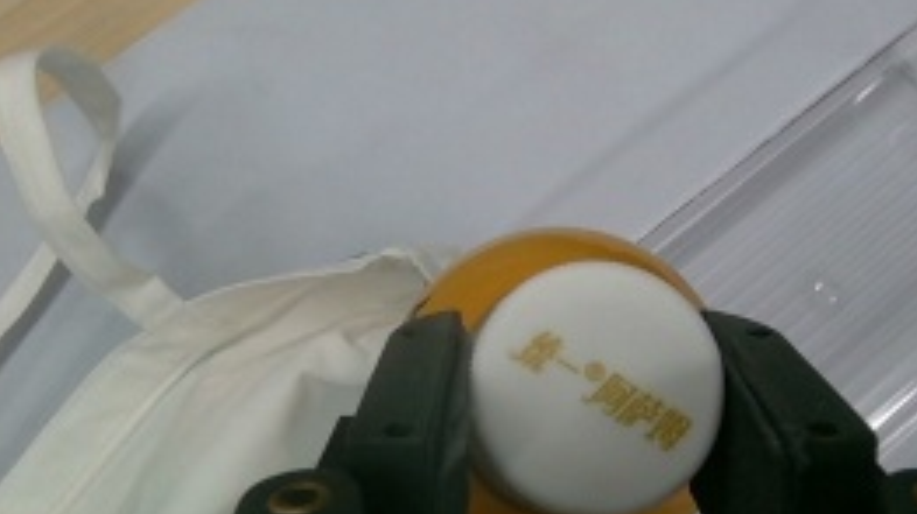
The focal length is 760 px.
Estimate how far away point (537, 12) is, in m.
0.42
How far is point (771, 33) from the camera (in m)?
0.42
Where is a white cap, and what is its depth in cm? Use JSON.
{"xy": [596, 375], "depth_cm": 9.0}
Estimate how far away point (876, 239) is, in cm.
40.6
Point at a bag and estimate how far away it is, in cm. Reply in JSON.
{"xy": [201, 414], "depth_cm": 32.1}
